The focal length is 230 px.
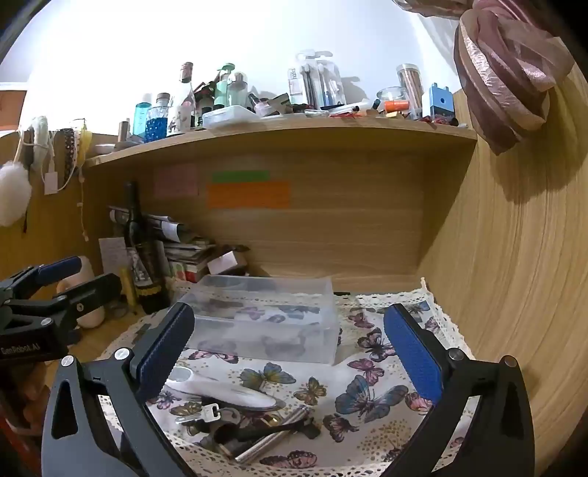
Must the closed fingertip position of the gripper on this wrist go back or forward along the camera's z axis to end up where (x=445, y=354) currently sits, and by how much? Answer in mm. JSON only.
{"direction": "back", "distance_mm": 68}

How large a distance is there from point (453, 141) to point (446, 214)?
148 mm

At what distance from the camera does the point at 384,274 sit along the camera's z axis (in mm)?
525

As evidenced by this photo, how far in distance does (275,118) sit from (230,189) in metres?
0.285

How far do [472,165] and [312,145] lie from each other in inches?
11.52

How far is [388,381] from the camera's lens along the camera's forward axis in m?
0.251

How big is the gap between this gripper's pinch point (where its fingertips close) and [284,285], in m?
0.335

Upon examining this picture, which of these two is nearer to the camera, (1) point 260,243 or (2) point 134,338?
(2) point 134,338

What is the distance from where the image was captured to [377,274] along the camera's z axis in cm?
52.8

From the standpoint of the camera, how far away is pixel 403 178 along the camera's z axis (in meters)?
0.459

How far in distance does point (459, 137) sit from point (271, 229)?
440 millimetres

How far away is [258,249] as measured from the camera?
1.827 ft

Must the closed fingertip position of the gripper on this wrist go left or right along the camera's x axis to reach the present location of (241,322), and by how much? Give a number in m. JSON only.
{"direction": "left", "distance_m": 0.066}

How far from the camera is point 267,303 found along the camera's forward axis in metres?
0.484

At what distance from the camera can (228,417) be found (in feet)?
0.648

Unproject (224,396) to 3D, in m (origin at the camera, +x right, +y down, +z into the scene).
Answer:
(-0.078, 0.185, 0.220)

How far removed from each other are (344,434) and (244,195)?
0.506 meters

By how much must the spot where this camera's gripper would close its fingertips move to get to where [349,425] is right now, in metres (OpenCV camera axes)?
(0.069, 0.175, 0.063)

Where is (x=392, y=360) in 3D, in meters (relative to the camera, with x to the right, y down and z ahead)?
(0.161, 0.182, 0.293)

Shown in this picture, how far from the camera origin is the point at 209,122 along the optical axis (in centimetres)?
26.6

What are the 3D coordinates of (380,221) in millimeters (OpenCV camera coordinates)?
(213, -51, 495)

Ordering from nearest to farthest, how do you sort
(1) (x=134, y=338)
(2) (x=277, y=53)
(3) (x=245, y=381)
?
(3) (x=245, y=381)
(1) (x=134, y=338)
(2) (x=277, y=53)

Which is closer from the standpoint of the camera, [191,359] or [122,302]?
[191,359]

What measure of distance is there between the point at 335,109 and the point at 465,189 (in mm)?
253

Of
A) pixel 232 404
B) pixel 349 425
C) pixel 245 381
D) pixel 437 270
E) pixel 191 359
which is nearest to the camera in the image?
pixel 349 425

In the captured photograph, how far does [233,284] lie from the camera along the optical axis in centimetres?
45.9

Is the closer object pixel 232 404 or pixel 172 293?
pixel 232 404
